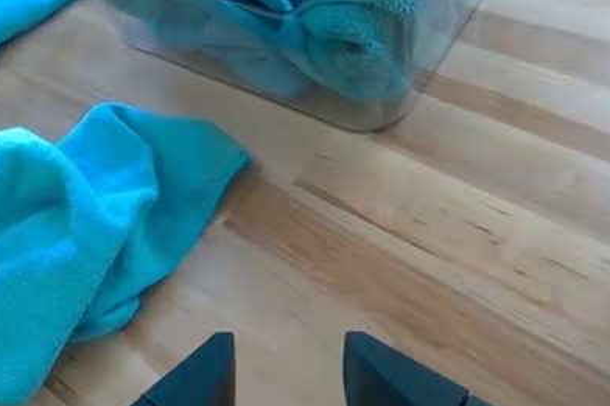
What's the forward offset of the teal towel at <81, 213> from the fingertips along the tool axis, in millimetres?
Around 157 mm.
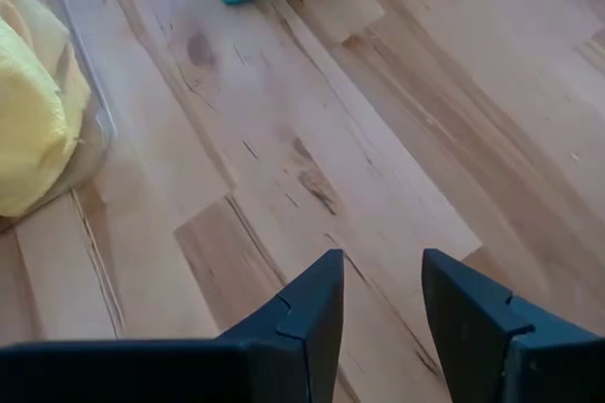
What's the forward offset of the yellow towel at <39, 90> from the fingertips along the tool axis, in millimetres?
Around 120 mm.
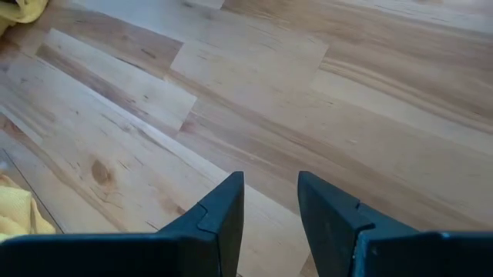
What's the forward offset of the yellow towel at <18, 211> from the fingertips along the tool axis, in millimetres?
Around 88 mm.
